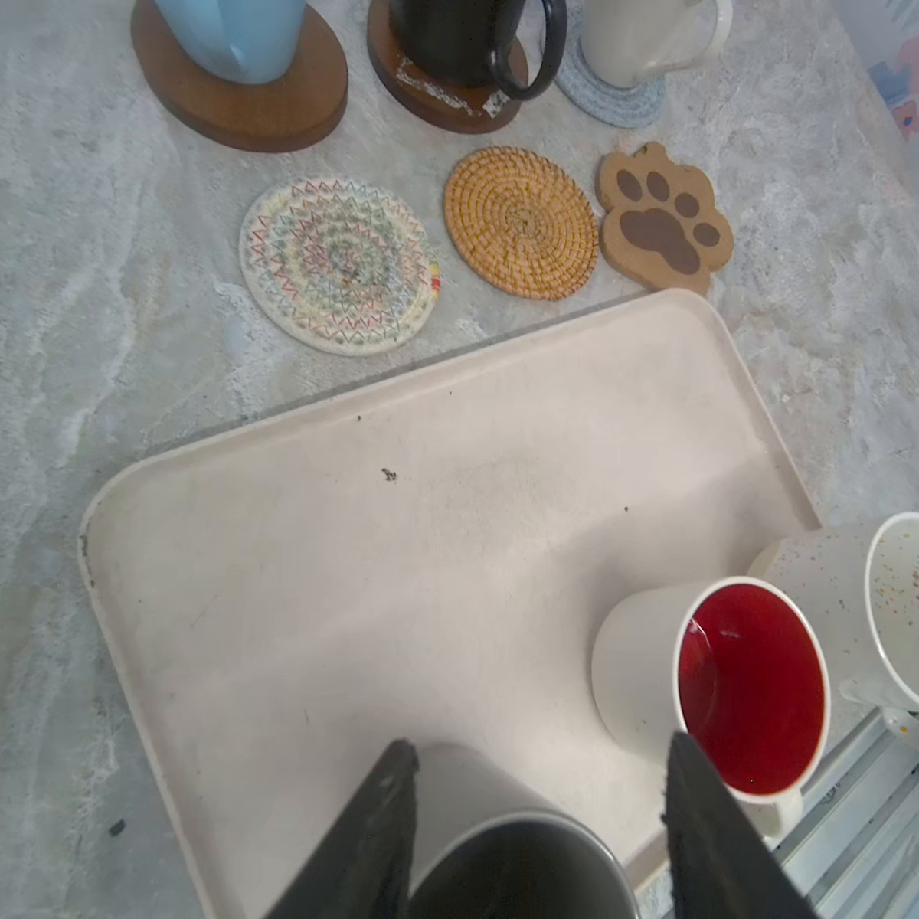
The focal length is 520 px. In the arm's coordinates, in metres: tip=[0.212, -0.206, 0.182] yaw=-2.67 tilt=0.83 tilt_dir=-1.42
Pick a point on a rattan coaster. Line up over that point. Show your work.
Rattan coaster: at (521, 221)
Spot straight below the gripper: (409, 695)
Gap right in the picture ≈ 0.053 m
Gap up in the picture ≈ 0.269 m
Picture right, in the arm's axes = (cos(yaw), sin(yaw)) = (cos(-2.67), sin(-2.67)) = (-0.891, -0.454)
Picture up, in the arm's axes = (-sin(yaw), cos(yaw)) = (0.454, -0.891)
Move = gap right × picture right + gap up × picture up = 0.053 × (-0.891, -0.454) + 0.269 × (0.454, -0.891) = (0.075, -0.264) m
New position = tip + move = (0.212, -0.206) + (0.075, -0.264) = (0.287, -0.470) m
Length of the move = √(0.075² + (-0.264)²) = 0.274 m
Already lined up (within 0.02 m)? 0.274 ≥ 0.02, so no
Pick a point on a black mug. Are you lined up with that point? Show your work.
Black mug: at (455, 36)
Spot straight below the gripper: (409, 695)
Gap right in the picture ≈ -0.003 m
Gap up in the picture ≈ 0.347 m
Picture right, in the arm's axes = (cos(yaw), sin(yaw)) = (cos(-2.67), sin(-2.67)) = (-0.891, -0.454)
Picture up, in the arm's axes = (-sin(yaw), cos(yaw)) = (0.454, -0.891)
Move = gap right × picture right + gap up × picture up = -0.003 × (-0.891, -0.454) + 0.347 × (0.454, -0.891) = (0.160, -0.308) m
New position = tip + move = (0.212, -0.206) + (0.160, -0.308) = (0.372, -0.514) m
Length of the move = √(0.160² + (-0.308)²) = 0.347 m
Lined up (within 0.02 m)? 0.347 ≥ 0.02, so no
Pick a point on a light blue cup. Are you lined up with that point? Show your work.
Light blue cup: at (240, 36)
Spot straight below the gripper: (409, 695)
Gap right in the picture ≈ -0.108 m
Gap up in the picture ≈ 0.291 m
Picture right, in the arm's axes = (cos(yaw), sin(yaw)) = (cos(-2.67), sin(-2.67)) = (-0.891, -0.454)
Picture up, in the arm's axes = (-sin(yaw), cos(yaw)) = (0.454, -0.891)
Move = gap right × picture right + gap up × picture up = -0.108 × (-0.891, -0.454) + 0.291 × (0.454, -0.891) = (0.228, -0.210) m
New position = tip + move = (0.212, -0.206) + (0.228, -0.210) = (0.440, -0.416) m
Length of the move = √(0.228² + (-0.210)²) = 0.310 m
Lined up (within 0.02 m)? 0.310 ≥ 0.02, so no
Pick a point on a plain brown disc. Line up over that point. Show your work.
Plain brown disc: at (281, 116)
Spot straight below the gripper: (409, 695)
Gap right in the picture ≈ -0.092 m
Gap up in the picture ≈ 0.286 m
Picture right, in the arm's axes = (cos(yaw), sin(yaw)) = (cos(-2.67), sin(-2.67)) = (-0.891, -0.454)
Picture up, in the arm's axes = (-sin(yaw), cos(yaw)) = (0.454, -0.891)
Move = gap right × picture right + gap up × picture up = -0.092 × (-0.891, -0.454) + 0.286 × (0.454, -0.891) = (0.212, -0.213) m
New position = tip + move = (0.212, -0.206) + (0.212, -0.213) = (0.424, -0.419) m
Length of the move = √(0.212² + (-0.213)²) = 0.301 m
Already lined up (within 0.02 m)? 0.301 ≥ 0.02, so no
